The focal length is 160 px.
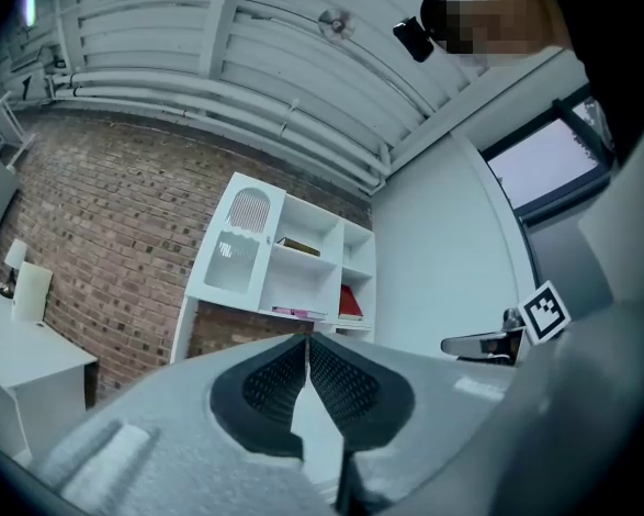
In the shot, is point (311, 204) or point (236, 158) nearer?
point (311, 204)

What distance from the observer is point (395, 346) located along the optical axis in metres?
1.126

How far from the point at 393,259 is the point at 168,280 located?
63.54 inches

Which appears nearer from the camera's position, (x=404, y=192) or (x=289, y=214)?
(x=289, y=214)

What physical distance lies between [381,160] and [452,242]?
39.18 inches

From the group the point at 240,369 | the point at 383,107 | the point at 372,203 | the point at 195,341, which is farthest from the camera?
the point at 372,203

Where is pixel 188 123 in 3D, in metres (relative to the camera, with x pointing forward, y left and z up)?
(0.928, 1.157, 1.177)

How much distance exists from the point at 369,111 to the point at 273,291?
1.683 metres

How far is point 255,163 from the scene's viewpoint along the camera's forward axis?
3.896 ft

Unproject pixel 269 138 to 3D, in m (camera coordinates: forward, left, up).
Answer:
(1.139, 0.424, 0.983)

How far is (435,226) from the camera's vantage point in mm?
1101

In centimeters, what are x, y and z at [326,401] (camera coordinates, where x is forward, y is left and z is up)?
(8.1, -0.4, -8.5)

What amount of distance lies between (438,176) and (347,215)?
87.3 centimetres

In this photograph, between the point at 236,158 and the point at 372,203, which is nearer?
the point at 236,158

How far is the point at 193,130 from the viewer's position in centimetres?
95.5

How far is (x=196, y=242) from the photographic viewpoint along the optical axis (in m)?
0.840

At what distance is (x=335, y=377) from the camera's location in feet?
0.256

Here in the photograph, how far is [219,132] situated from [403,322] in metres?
2.166

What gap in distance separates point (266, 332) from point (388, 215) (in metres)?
1.446

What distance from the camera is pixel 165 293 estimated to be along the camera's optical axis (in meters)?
0.683

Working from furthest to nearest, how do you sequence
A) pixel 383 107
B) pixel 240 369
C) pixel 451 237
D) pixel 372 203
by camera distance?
pixel 372 203 > pixel 383 107 > pixel 451 237 > pixel 240 369

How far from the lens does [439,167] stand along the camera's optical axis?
112.3 centimetres

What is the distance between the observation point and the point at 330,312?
87.8 cm
